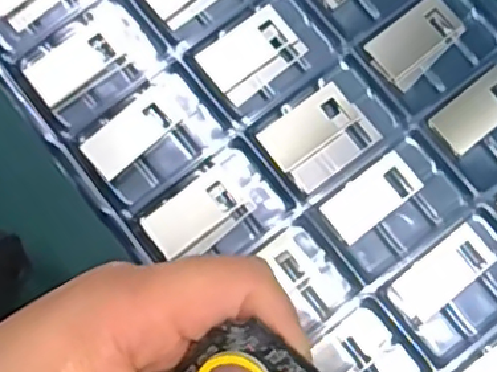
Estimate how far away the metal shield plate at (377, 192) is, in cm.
33.9
